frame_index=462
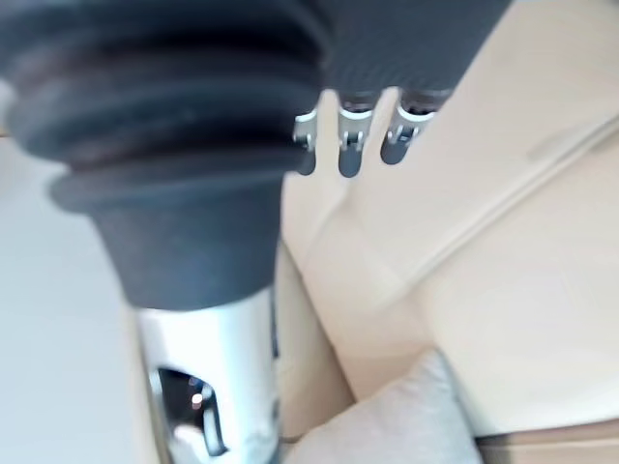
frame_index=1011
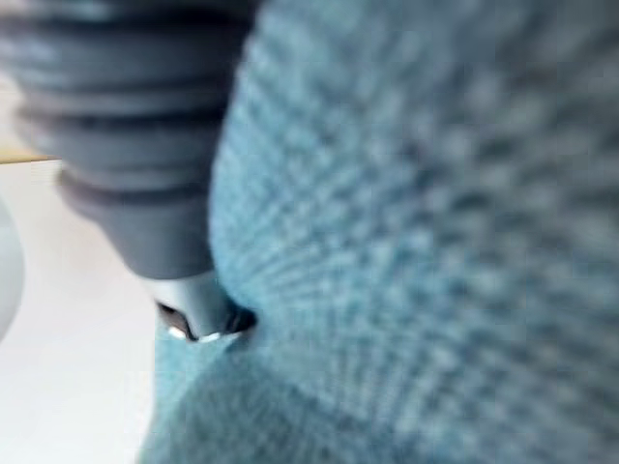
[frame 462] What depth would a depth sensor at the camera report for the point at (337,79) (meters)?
Estimated at 0.07 meters.

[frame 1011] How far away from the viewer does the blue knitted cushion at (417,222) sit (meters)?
Roughly 0.04 meters from the viewpoint.

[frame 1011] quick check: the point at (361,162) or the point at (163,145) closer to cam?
The point at (361,162), I think.

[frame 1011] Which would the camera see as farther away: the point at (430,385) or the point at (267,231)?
The farther one is the point at (267,231).

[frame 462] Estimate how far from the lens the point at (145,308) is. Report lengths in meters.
About 0.07 meters.

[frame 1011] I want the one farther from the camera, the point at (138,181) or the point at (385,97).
I think the point at (138,181).

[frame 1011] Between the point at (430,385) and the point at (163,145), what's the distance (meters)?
approx 0.08 meters

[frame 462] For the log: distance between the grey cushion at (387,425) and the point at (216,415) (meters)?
Around 0.35 meters.

